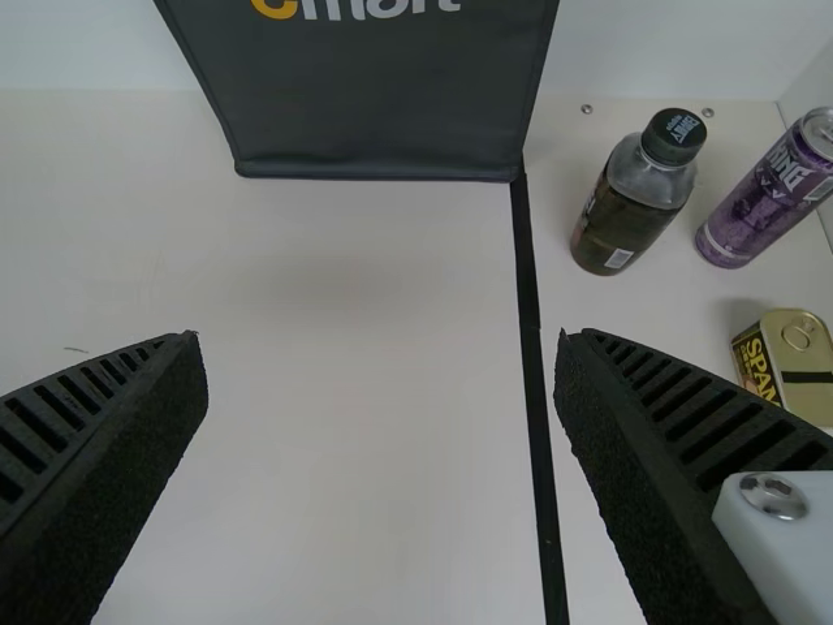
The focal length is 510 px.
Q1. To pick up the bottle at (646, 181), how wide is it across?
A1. Just about 6.5 cm.

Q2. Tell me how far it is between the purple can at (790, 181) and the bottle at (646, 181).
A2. approx 11.9 cm

